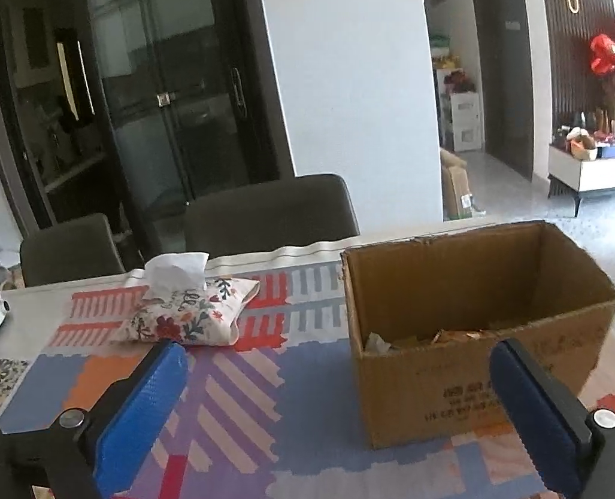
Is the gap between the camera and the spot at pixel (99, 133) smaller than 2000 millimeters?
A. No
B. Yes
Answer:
B.
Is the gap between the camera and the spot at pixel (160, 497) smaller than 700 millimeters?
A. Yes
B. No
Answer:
A.
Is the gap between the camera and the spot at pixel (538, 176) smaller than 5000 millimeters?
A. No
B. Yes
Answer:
B.
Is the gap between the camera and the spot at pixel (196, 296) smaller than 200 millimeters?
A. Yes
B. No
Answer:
B.
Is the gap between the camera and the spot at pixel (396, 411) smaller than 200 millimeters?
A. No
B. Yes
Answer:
A.
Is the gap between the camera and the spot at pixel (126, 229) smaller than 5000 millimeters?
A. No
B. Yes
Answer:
B.
